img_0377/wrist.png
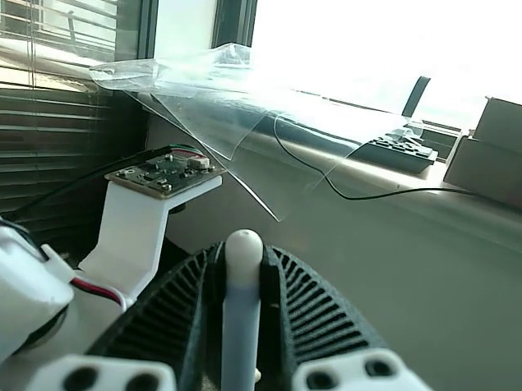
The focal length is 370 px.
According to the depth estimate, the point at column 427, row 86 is 0.542 m from the camera.
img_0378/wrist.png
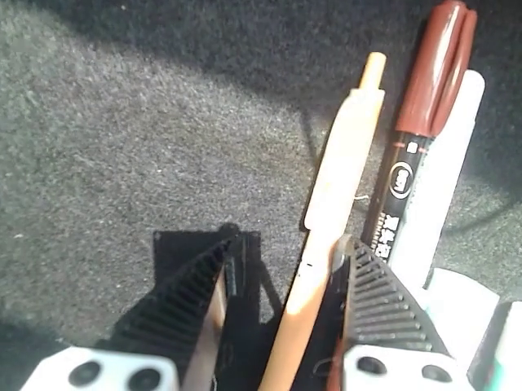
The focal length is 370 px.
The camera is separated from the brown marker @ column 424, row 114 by 0.120 m.
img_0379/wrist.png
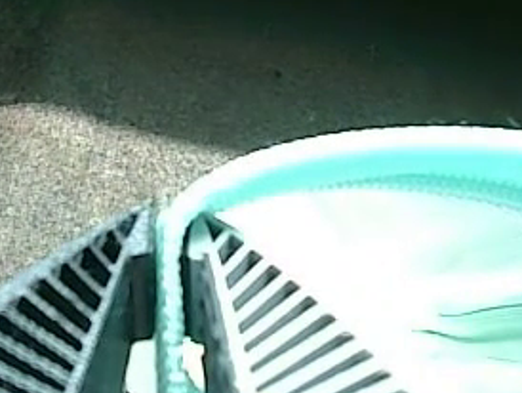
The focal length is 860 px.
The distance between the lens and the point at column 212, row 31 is 0.354 m.
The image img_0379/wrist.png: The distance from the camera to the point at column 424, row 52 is 0.360 m.
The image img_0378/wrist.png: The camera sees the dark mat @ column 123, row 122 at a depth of 0.126 m.
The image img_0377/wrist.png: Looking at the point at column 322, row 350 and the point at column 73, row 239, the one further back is the point at column 73, row 239.
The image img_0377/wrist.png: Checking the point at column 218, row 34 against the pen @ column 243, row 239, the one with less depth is the pen @ column 243, row 239.
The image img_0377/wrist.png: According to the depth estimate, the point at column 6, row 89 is 0.554 m from the camera.
